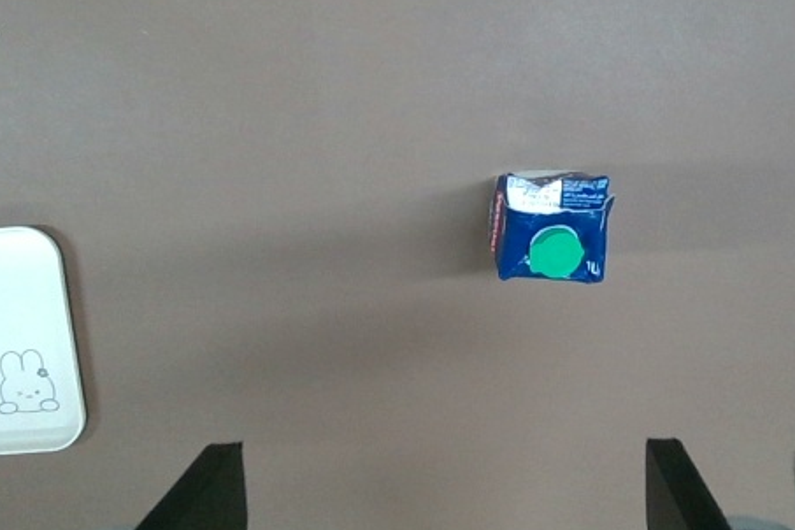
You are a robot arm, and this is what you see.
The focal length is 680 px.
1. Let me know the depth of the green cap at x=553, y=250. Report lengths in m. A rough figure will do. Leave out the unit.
0.42
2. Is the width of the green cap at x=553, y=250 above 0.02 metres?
Yes.
